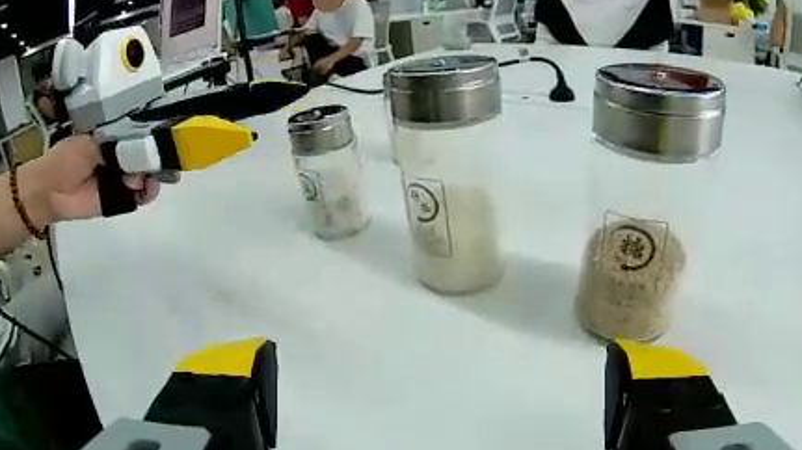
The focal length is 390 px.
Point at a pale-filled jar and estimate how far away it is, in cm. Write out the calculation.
Pixel: (326, 160)
Edges: (299, 179), (361, 166)
Apparent size = √((361 - 299)² + (179 - 166)²) = 63 px
Actual size ≈ 4.4 cm
Distance from the camera = focal length × actual size / apparent size = 390 × 4.4 / 63 = 27.2 cm
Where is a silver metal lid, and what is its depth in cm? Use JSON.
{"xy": [661, 114], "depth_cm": 11.3}
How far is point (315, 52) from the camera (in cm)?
235.2
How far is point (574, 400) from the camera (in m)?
0.138
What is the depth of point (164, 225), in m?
0.313
